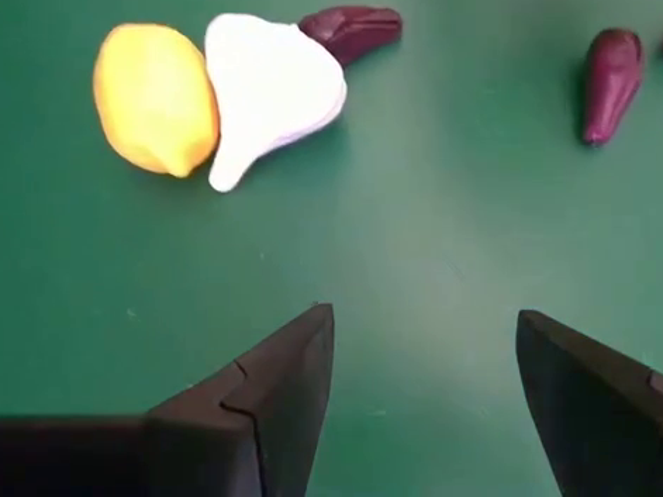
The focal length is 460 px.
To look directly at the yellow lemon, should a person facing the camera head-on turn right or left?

right

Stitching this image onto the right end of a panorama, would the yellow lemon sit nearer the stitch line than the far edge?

yes

